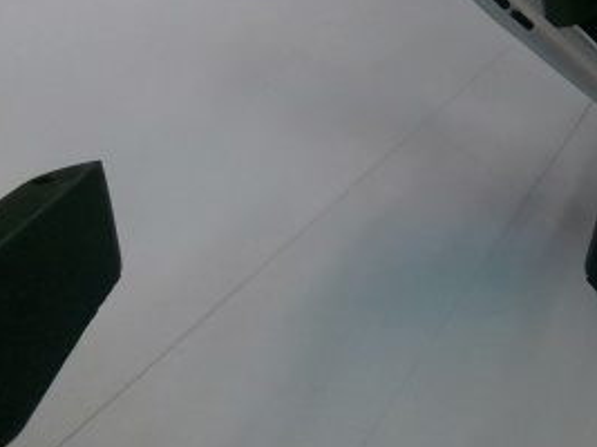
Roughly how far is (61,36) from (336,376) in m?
0.278

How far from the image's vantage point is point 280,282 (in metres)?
0.254

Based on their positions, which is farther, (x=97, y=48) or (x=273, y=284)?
(x=97, y=48)

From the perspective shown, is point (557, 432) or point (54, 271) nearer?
point (54, 271)

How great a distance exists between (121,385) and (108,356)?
14 mm

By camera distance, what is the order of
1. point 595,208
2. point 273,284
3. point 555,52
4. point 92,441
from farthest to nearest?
point 595,208 → point 273,284 → point 92,441 → point 555,52

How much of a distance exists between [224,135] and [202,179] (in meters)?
0.040

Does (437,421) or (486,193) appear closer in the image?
(437,421)

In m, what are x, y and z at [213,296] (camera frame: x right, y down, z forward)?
(-0.041, 0.036, 0.241)

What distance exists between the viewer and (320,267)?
265mm

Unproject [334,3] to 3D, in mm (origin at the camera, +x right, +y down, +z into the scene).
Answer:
(32, -198, 433)

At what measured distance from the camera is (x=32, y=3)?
33.8cm

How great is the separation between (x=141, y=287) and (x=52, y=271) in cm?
16.8

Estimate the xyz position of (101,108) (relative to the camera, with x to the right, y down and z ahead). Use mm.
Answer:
(-118, -69, 297)

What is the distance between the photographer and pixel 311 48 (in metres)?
0.384

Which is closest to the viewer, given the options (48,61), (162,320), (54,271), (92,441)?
(54,271)

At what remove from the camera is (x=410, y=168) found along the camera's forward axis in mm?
328

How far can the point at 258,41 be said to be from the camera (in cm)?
37.3

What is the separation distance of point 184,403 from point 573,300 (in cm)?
23.7

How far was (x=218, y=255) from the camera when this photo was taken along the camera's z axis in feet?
0.834

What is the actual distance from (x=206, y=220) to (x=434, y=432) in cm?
15.7

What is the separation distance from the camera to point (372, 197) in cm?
30.5

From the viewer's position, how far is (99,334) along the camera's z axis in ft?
0.713
